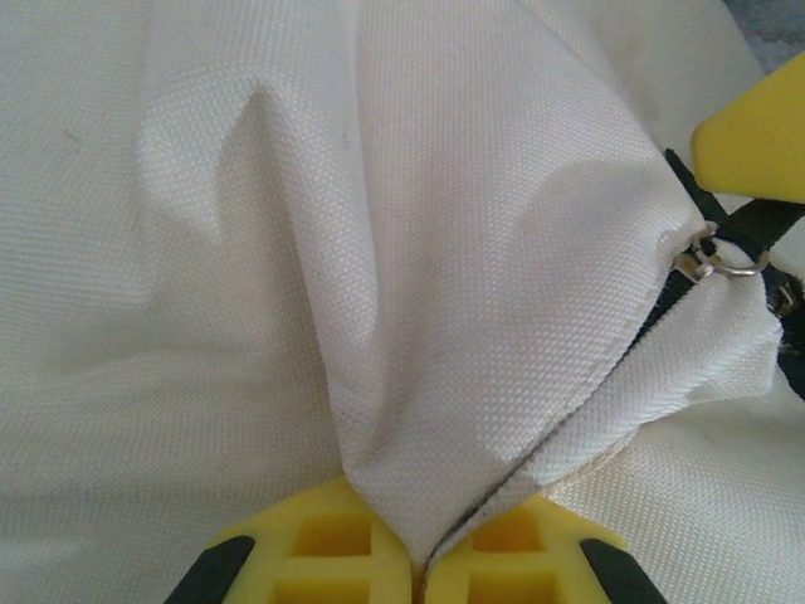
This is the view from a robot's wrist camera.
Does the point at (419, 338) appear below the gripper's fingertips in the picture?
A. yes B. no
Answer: B
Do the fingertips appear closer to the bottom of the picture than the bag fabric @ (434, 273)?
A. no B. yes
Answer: B
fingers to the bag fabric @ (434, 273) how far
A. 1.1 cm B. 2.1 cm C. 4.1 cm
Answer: C
